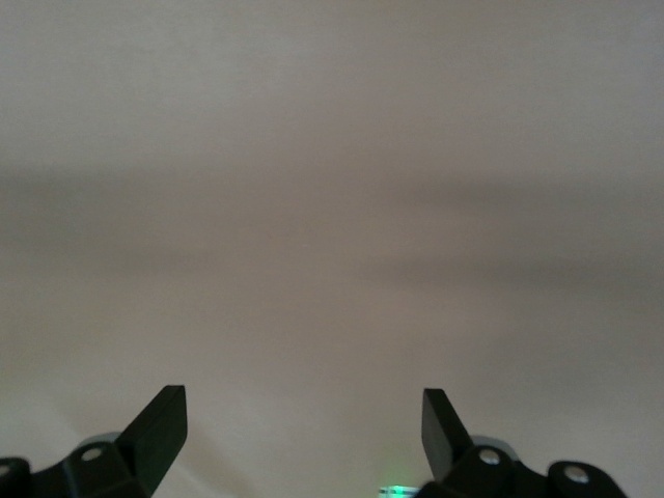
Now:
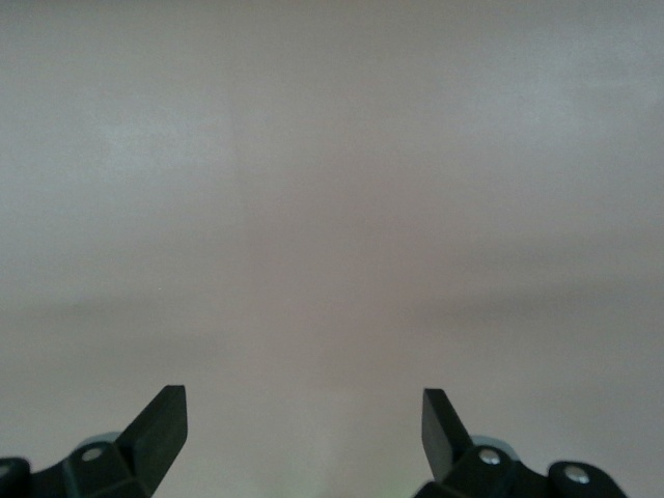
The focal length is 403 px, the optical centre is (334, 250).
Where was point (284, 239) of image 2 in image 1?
[467, 207]
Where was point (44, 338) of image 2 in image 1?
[165, 280]
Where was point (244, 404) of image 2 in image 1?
[375, 377]
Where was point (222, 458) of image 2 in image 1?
[339, 425]
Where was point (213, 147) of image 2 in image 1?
[406, 82]
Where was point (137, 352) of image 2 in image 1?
[268, 308]
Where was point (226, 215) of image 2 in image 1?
[404, 169]
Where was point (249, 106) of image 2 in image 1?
[465, 34]
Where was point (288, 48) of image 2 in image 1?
out of view
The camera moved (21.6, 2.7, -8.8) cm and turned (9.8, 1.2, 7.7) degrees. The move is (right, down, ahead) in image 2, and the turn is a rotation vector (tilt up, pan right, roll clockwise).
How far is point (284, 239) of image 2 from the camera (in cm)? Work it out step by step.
In image 1: (467, 207)
Lens distortion: small
Corrected for the turn = (467, 207) rotated by (-9.8, -1.2, -7.7) degrees = (455, 259)
Shift in x = 455 - 284 = 171 px
Pixels from centre = 455 - 334 = 121 px
Depth = (focal length * move right - pixels from centre * move ahead) / shift = (403 * 21.6 - 121 * (-8.8)) / 171 = (8704.8 - (-1064.8)) / 171 = 9769.6 / 171 = 57.1 cm
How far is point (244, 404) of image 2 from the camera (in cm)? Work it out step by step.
In image 1: (375, 377)
Lens distortion: small
Corrected for the turn = (375, 377) rotated by (-9.8, -1.2, -7.7) degrees = (392, 451)
Shift in x = 392 - 244 = 148 px
Pixels from centre = 392 - 334 = 58 px
Depth = (focal length * move right - pixels from centre * move ahead) / shift = (403 * 21.6 - 58 * (-8.8)) / 148 = (8704.8 - (-510.4)) / 148 = 9215.2 / 148 = 62.3 cm
